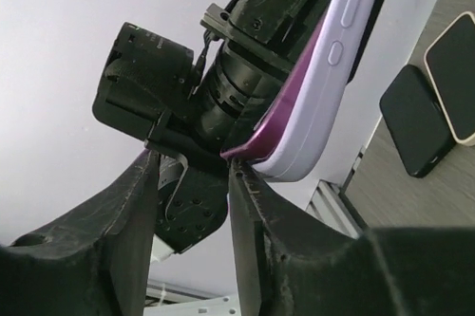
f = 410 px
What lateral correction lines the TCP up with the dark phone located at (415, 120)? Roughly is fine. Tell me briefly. My estimate is 26 cm to the right.
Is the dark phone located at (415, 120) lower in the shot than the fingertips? No.
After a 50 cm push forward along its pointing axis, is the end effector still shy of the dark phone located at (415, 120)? No
